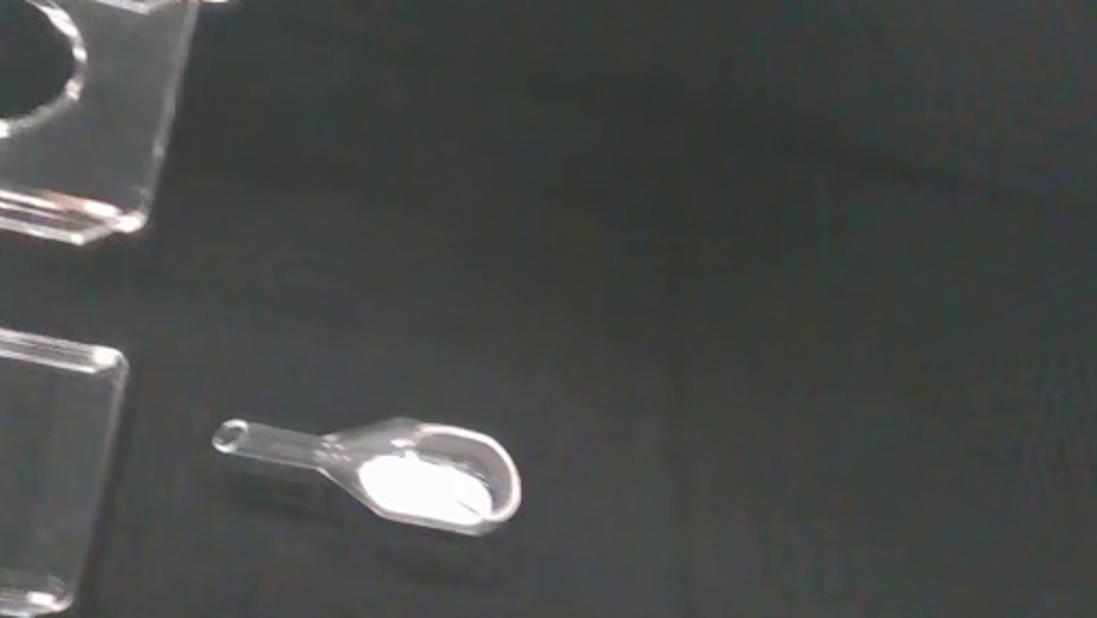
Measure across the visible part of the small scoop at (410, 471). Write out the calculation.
Actual size ≈ 11.0 cm
Endpoints: (213, 437), (519, 491)
Size in pixels = √((519 - 213)² + (491 - 437)²) = 311 px
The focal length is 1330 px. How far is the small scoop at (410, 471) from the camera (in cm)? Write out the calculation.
Distance from the camera = focal length × actual size / size in pixels = 1330 × 11.0 / 311 = 47.0 cm
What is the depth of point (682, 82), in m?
0.645
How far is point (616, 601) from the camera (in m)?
0.475
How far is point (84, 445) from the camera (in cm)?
44.8
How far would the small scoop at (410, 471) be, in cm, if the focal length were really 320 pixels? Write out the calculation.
Distance from the camera = focal length × actual size / size in pixels = 320 × 11.0 / 311 = 11.3 cm
